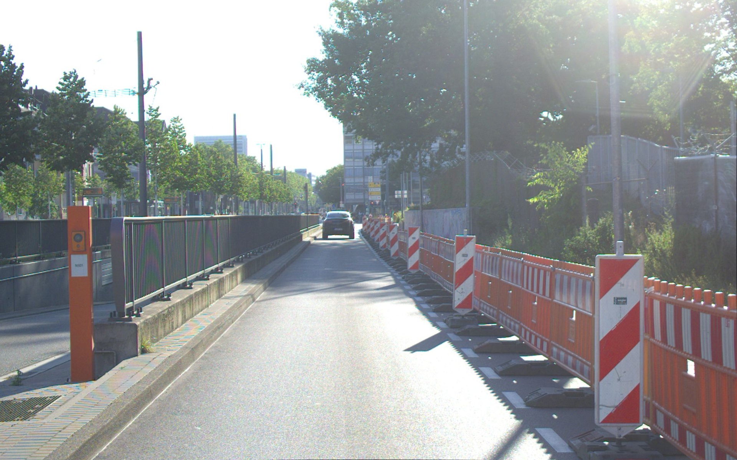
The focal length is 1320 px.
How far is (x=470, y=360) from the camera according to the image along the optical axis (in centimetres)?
1428

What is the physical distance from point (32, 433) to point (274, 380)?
3947 mm

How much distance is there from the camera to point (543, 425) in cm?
966

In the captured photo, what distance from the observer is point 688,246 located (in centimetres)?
2107

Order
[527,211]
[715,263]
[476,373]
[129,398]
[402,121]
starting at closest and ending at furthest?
[129,398] → [476,373] → [715,263] → [527,211] → [402,121]

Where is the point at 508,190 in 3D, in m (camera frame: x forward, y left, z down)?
(52.44, -5.66, -1.37)

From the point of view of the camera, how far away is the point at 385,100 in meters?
72.3

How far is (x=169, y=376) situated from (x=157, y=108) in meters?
50.3

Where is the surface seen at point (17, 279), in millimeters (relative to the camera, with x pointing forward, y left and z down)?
(28658, 7598, 1170)

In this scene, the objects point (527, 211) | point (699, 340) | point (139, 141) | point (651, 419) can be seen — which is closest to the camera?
point (699, 340)

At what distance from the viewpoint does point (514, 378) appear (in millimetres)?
12537

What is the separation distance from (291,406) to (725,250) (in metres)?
11.3

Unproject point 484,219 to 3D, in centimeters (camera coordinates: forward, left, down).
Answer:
(4636, -419, -19)

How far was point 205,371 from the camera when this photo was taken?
12810 millimetres

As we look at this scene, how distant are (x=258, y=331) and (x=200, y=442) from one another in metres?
8.38

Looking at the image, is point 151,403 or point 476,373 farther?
point 476,373

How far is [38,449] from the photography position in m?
7.89

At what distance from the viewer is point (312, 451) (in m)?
8.48

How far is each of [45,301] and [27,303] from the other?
5.26ft

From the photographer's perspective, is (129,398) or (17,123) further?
(17,123)

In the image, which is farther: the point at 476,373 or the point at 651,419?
the point at 476,373

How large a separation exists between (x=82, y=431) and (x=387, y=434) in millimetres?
2141

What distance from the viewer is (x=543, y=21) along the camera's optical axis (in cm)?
6672
